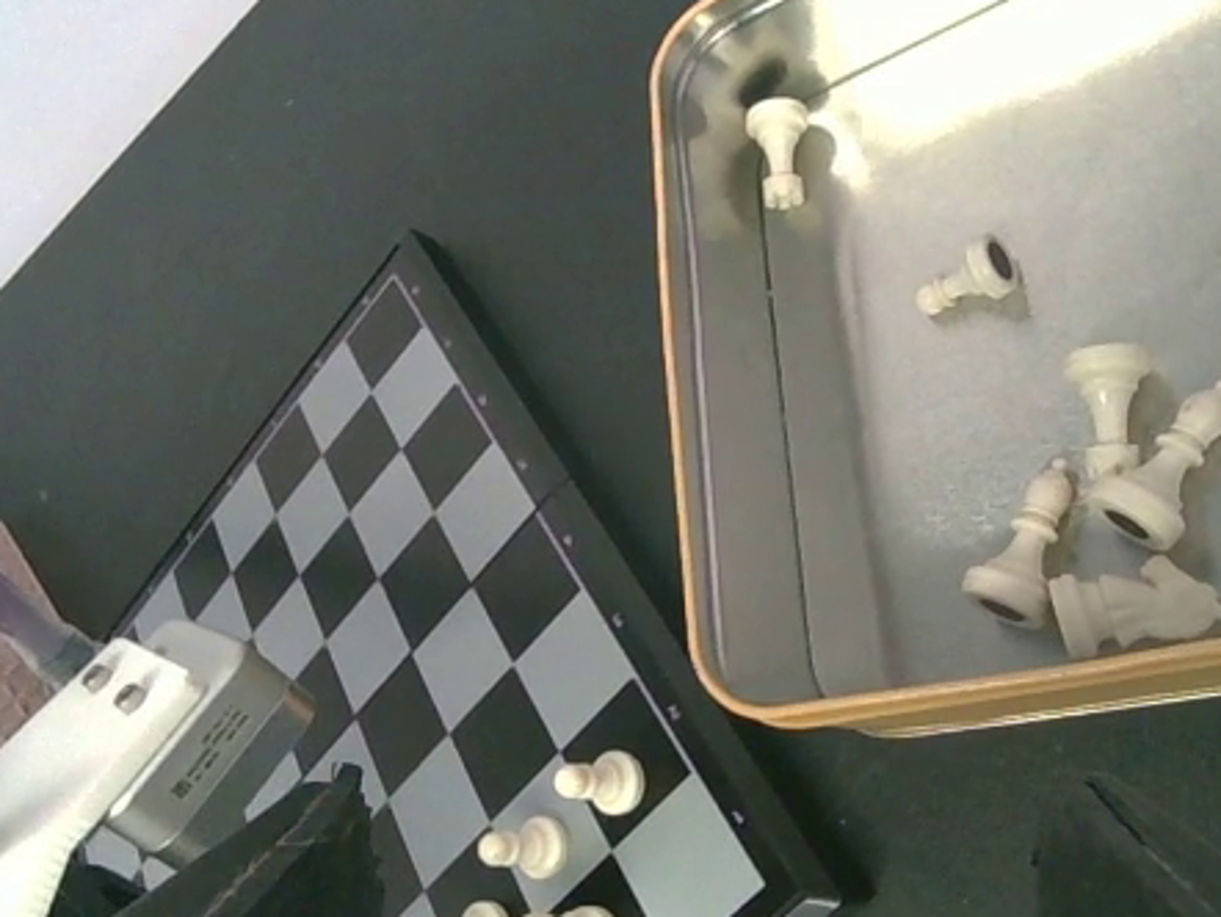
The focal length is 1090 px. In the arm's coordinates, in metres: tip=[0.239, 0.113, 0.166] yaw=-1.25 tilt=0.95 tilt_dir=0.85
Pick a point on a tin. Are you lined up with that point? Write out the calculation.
Tin: at (714, 490)
Spot straight below the gripper: (1148, 835)
Offset right in the image ≈ -0.075 m
Offset up in the image ≈ 0.075 m
Image right, in the arm's axes = (cos(yaw), sin(yaw)) = (cos(-1.25), sin(-1.25)) = (0.315, -0.949)
Image up, in the arm's axes = (-sin(yaw), cos(yaw)) = (0.949, 0.315)
Move = offset right × image right + offset up × image up = -0.075 × (0.315, -0.949) + 0.075 × (0.949, 0.315) = (0.048, 0.095) m
Goal = tip + move = (0.239, 0.113) + (0.048, 0.095) = (0.287, 0.208) m
Distance to move = √(0.048² + 0.095²) = 0.106 m
Lined up (within 0.02 m)? 0.106 ≥ 0.02, so no
